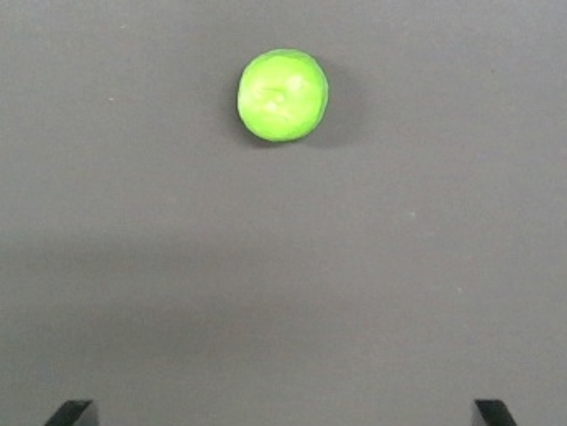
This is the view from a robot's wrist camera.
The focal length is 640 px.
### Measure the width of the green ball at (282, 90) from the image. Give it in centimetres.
6.9 cm.

